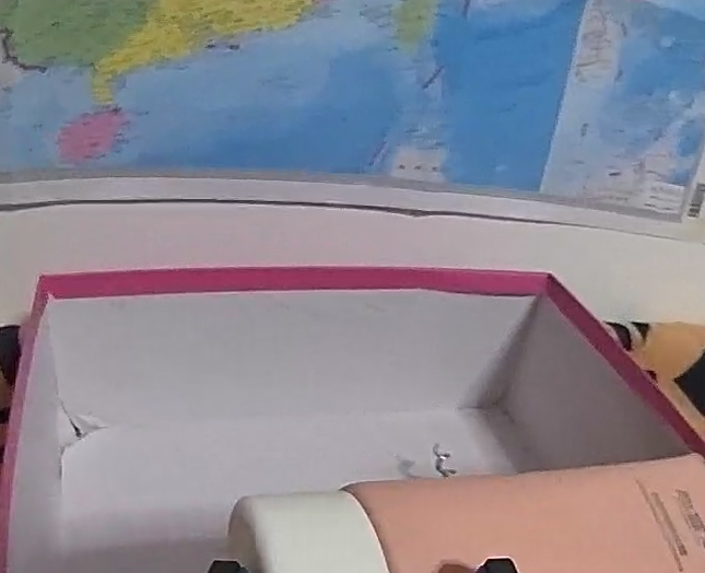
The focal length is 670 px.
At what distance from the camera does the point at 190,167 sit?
360 mm

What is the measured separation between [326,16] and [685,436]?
278 millimetres

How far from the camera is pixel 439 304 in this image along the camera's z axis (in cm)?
38.7

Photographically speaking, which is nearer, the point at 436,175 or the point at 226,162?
the point at 226,162

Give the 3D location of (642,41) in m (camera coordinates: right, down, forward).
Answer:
(0.184, -0.167, 0.393)

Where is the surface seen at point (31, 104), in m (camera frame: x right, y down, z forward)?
(-0.166, -0.101, 0.319)

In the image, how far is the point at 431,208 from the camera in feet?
1.35

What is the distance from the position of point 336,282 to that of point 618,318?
25.1 cm

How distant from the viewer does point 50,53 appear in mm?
311

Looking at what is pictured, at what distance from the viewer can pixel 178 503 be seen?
330 mm

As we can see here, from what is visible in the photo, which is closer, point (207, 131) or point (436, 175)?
point (207, 131)

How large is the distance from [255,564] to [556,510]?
69 millimetres

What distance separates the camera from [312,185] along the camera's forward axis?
38.4cm

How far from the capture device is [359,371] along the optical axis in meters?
0.40

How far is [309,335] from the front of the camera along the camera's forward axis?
1.225 ft

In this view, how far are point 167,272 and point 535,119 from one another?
23.6cm

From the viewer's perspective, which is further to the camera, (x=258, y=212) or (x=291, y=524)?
(x=258, y=212)

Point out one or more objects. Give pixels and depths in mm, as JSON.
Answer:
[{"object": "pink tube", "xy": [579, 544], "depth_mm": 136}]
